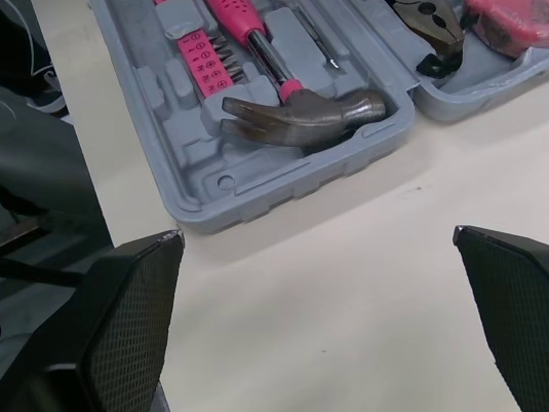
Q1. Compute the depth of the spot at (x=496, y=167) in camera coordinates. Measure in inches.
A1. 7.2 inches

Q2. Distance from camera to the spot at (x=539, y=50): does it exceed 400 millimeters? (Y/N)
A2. N

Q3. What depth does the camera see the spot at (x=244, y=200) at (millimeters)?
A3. 171 millimeters

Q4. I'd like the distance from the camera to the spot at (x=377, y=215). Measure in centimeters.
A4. 17.9 centimeters

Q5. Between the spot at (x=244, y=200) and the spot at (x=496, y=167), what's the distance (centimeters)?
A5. 11.6 centimeters

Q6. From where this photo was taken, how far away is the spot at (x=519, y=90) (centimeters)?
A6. 19.6 centimeters

